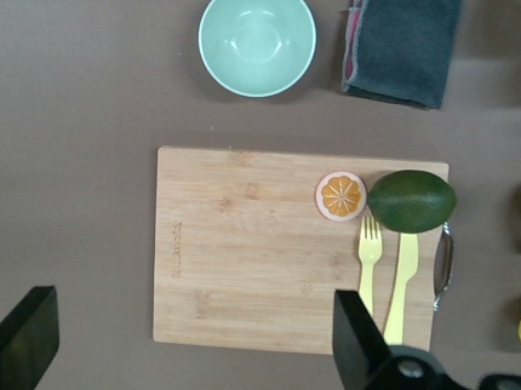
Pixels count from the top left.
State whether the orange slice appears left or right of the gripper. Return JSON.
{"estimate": "right"}
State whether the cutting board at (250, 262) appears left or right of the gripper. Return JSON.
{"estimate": "right"}
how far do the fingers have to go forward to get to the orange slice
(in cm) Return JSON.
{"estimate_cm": 35.7}
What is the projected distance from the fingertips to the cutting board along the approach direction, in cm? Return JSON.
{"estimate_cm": 36.7}
